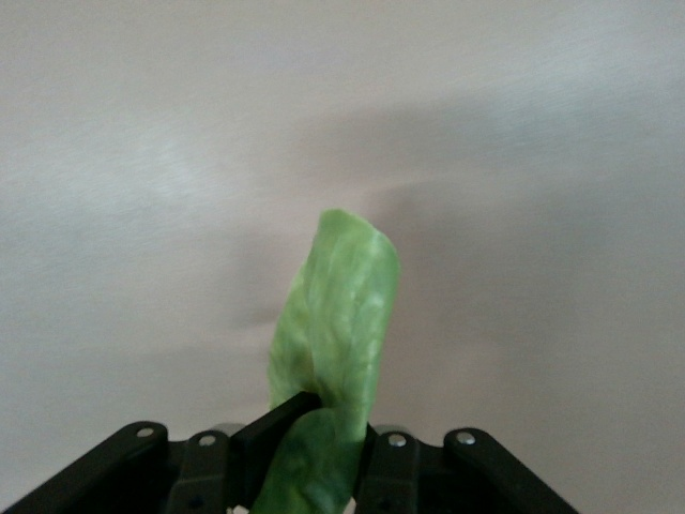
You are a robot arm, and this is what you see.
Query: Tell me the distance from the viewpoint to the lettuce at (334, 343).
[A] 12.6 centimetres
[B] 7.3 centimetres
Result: A
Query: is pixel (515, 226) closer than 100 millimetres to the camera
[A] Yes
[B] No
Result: B
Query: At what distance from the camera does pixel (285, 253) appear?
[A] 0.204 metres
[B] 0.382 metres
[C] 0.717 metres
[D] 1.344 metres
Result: A
